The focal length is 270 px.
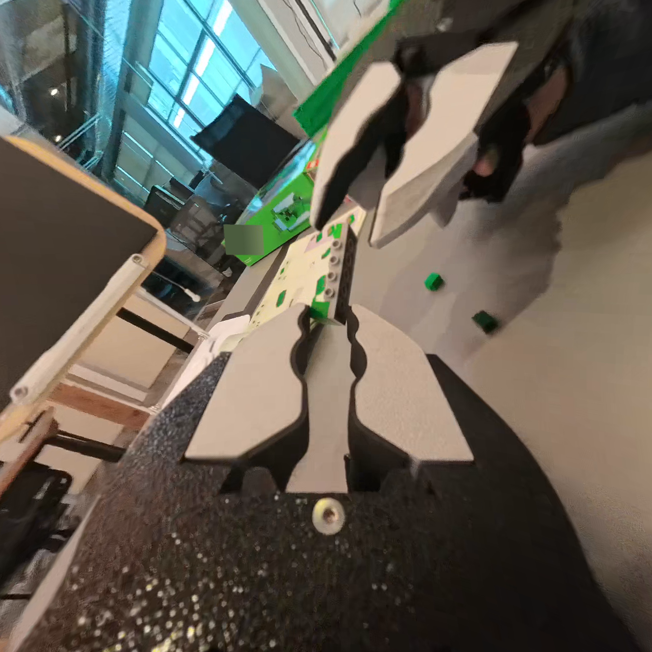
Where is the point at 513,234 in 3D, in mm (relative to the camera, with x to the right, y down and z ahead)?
(130, -63, 189)

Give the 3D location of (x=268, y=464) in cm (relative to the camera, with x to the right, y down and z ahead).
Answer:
(-1.4, 3.4, 6.8)

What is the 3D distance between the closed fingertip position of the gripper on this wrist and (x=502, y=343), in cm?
10.1

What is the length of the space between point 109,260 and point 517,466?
0.459 metres

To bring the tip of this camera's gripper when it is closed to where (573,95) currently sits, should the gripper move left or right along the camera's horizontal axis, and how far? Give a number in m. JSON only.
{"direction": "right", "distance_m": 0.135}

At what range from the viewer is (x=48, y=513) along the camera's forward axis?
1226 mm

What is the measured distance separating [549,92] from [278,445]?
0.710ft

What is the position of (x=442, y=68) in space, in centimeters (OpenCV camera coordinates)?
(5.9, -13.0, 13.8)

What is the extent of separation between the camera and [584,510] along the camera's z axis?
0.100 meters

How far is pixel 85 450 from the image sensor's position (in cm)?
148.7

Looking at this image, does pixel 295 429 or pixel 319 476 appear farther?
pixel 319 476

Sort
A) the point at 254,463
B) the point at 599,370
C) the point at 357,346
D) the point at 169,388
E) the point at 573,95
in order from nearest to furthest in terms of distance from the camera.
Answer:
1. the point at 254,463
2. the point at 357,346
3. the point at 599,370
4. the point at 573,95
5. the point at 169,388

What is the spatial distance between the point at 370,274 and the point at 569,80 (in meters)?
0.176

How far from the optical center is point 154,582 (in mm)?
42

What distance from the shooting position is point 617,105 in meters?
0.156

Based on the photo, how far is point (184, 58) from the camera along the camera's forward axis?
13.762 feet

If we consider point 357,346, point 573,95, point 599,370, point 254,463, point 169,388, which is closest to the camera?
point 254,463

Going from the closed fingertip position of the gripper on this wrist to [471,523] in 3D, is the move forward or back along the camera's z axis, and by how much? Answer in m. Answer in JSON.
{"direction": "back", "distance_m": 0.095}

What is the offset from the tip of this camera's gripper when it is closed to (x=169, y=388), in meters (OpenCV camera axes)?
(-0.292, 0.127, 0.367)

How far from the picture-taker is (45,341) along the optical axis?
0.313 meters

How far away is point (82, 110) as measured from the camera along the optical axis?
13.405 ft

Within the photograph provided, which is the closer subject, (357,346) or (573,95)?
(357,346)

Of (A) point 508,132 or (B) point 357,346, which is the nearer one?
(B) point 357,346

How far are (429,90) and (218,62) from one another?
227.76 inches

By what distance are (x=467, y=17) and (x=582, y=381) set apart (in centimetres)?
16.8

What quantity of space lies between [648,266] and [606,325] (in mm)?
35

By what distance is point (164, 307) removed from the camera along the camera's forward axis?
0.425 meters
